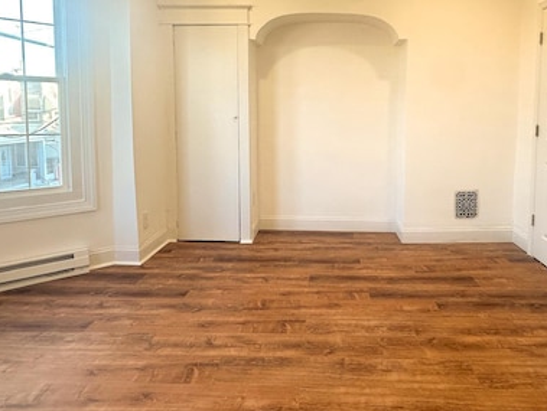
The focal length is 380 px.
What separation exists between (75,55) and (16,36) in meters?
0.35

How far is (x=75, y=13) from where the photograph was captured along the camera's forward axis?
2927 millimetres

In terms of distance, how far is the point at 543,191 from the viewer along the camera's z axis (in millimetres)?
2840

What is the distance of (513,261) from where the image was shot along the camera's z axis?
3.01 metres

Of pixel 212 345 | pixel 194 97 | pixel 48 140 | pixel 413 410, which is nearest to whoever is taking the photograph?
pixel 413 410

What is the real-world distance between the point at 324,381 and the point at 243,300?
36.9 inches

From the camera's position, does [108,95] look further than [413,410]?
Yes

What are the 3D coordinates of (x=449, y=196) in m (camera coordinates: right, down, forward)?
(1.67, -0.09, 3.42)

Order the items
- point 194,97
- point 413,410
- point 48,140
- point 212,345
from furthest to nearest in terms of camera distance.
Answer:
point 194,97 > point 48,140 > point 212,345 > point 413,410

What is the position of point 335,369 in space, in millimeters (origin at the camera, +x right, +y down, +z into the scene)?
(316, 761, 1928)

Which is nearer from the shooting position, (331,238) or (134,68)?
(134,68)

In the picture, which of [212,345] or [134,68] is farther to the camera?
[134,68]

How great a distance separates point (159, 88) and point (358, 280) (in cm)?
236

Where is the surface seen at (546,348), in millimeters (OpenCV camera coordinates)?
(1434, 739, 1940)

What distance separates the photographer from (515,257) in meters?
3.08

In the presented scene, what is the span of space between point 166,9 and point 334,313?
9.62ft

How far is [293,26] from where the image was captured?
3.65 meters

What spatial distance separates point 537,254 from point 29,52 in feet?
13.8

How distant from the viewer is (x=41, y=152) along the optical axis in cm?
305

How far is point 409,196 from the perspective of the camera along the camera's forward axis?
3.46 meters

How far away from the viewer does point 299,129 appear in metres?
3.89

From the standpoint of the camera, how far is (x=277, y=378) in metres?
1.91

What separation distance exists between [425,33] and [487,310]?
7.62ft
